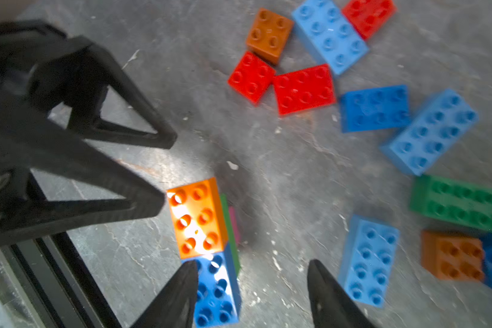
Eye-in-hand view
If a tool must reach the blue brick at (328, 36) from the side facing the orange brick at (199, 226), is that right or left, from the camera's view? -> left
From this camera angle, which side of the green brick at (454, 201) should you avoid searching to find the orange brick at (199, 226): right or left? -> right
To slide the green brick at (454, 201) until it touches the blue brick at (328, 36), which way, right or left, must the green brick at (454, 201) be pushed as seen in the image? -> left
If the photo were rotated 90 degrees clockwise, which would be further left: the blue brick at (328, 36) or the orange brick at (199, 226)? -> the orange brick
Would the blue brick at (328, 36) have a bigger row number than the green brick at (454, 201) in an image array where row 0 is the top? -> no
